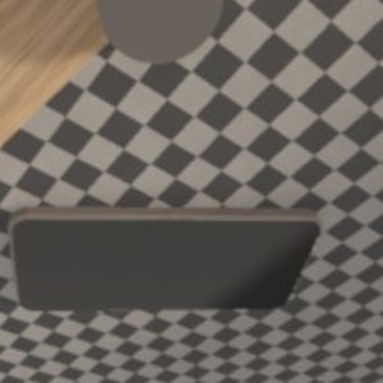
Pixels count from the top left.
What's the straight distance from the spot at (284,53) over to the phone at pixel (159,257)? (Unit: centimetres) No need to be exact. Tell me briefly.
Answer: Straight line: 11 cm.
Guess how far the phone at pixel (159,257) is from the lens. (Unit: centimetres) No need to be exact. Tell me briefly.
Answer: Roughly 22 cm from the viewpoint.
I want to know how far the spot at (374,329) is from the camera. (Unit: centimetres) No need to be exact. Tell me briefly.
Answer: 32 cm or so.
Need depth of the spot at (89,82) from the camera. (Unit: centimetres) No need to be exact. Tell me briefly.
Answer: About 16 cm from the camera.
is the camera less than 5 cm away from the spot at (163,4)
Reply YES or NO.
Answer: NO
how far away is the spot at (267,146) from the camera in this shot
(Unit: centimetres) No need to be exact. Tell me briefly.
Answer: It's roughly 20 cm from the lens.
